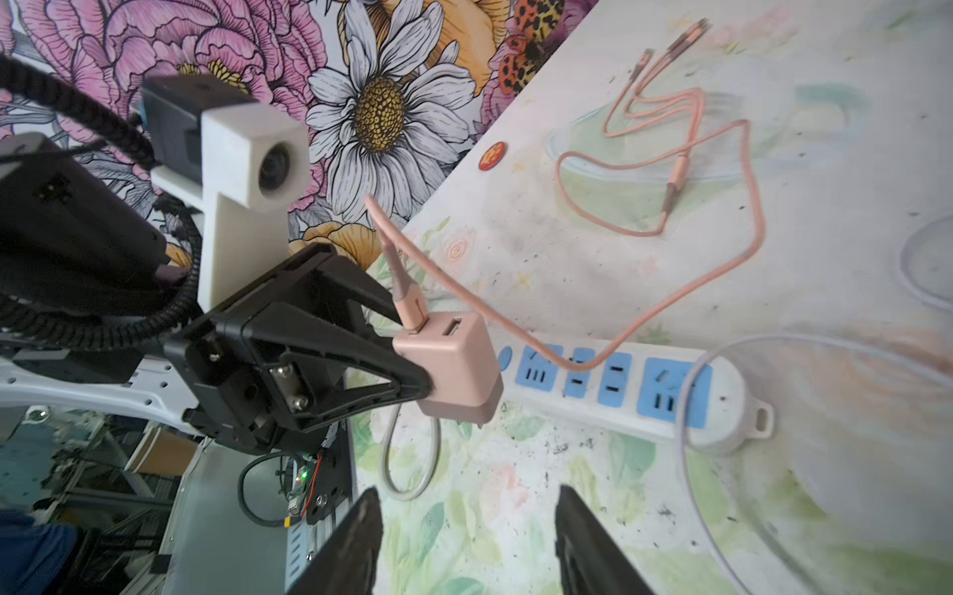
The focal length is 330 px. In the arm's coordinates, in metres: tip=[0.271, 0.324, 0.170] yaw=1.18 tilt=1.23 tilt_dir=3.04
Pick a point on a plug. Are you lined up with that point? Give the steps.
Plug: at (451, 348)
Where the gripper would land if lowered straight down: (632, 548)
Offset right in the image ≈ -0.012 m
Offset up in the image ≈ 0.057 m
Image right, in the arm's axes = (cos(yaw), sin(yaw)) = (cos(1.18), sin(1.18)) = (0.381, 0.925)
Image up, in the arm's axes = (-sin(yaw), cos(yaw)) = (-0.925, 0.381)
Move = offset right × image right + offset up × image up = -0.012 × (0.381, 0.925) + 0.057 × (-0.925, 0.381) = (-0.057, 0.011) m
Target = tip + move = (0.271, 0.324) + (-0.057, 0.011) = (0.214, 0.335) m
Distance to move = √((-0.057)² + 0.011²) = 0.058 m
Lined up (within 0.02 m)? 0.058 ≥ 0.02, so no
